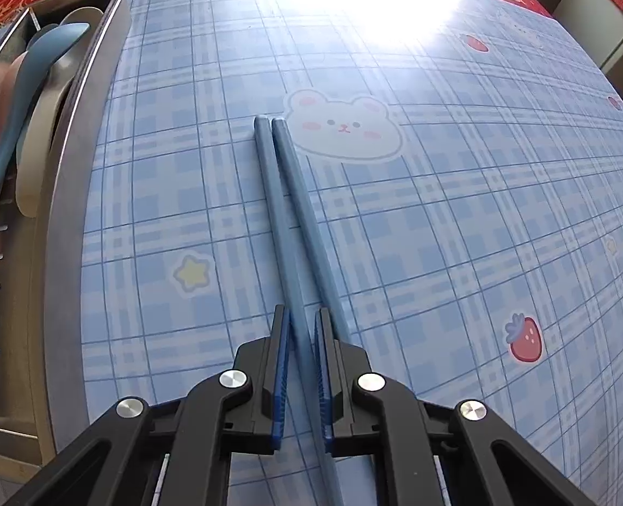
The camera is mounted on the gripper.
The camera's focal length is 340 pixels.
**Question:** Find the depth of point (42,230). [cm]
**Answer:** 8.7

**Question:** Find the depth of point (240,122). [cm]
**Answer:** 16.0

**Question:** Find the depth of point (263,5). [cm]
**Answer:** 20.3

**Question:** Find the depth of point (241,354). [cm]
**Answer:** 9.4

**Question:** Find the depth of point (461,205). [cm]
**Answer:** 16.5

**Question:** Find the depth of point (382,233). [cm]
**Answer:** 15.2

